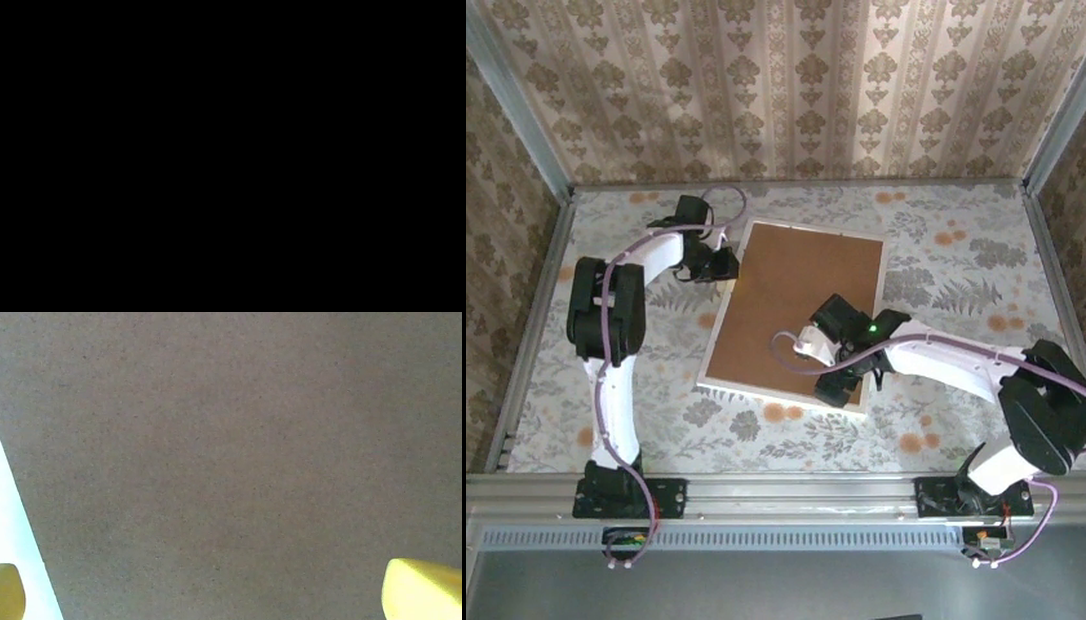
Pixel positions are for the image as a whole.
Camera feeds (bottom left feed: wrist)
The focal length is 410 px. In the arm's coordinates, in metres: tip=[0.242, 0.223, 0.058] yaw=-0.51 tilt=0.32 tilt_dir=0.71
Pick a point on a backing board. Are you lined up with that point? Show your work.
Backing board: pixel (227, 384)
Spot straight below the gripper: (186, 512)
Gap right in the image ≈ 0.014 m
Gap up in the image ≈ 0.042 m
Image right, in the arm's axes = (cos(yaw), sin(yaw)) = (cos(-0.51), sin(-0.51)) = (0.873, -0.488)
Image up, in the arm's axes = (-sin(yaw), cos(yaw)) = (0.488, 0.873)
Move = gap right * image right + gap up * image up = 0.014 * (0.873, -0.488) + 0.042 * (0.488, 0.873) = (0.033, 0.030) m
New position = tip + move = (0.242, 0.223) + (0.033, 0.030) = (0.275, 0.253) m
Distance to move = sqrt(0.033^2 + 0.030^2) = 0.045 m
Lined up (within 0.02 m)? 0.045 >= 0.02, so no
